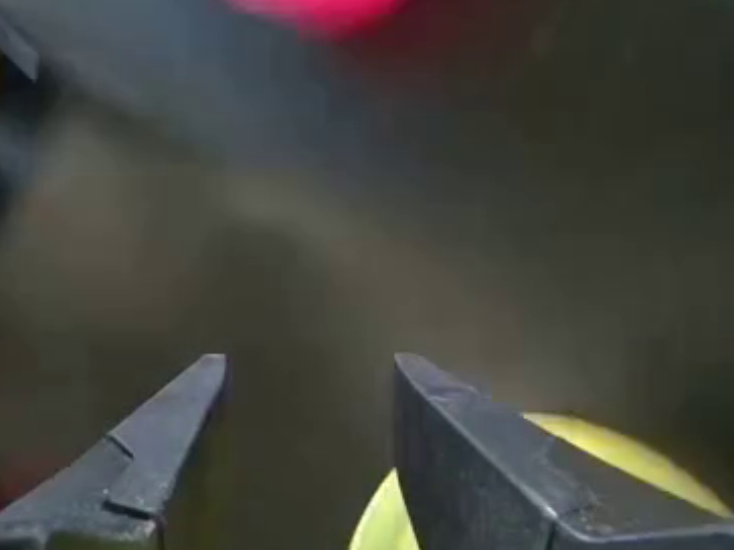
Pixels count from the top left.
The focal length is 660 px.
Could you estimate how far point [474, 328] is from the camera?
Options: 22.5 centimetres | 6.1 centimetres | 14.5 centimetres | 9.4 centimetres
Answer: 22.5 centimetres
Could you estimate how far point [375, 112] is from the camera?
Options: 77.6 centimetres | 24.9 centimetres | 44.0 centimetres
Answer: 24.9 centimetres
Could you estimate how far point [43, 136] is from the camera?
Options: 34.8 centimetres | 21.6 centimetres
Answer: 34.8 centimetres
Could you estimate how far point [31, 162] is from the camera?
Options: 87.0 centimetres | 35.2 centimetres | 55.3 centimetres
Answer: 35.2 centimetres
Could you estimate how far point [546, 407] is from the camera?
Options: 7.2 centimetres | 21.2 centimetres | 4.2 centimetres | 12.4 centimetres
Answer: 21.2 centimetres
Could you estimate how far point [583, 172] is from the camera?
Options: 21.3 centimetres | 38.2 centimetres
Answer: 21.3 centimetres
